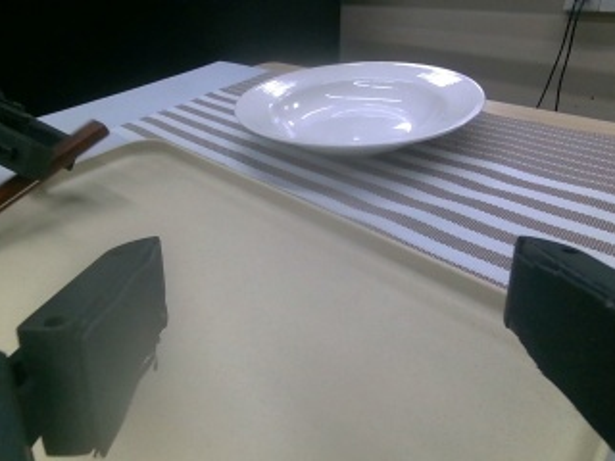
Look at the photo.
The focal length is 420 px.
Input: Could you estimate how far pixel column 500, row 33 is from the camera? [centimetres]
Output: 131.2 centimeters
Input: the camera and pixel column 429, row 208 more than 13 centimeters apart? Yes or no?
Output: yes
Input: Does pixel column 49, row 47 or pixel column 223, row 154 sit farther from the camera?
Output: pixel column 49, row 47
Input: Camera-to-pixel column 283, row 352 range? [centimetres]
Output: 18.6 centimeters
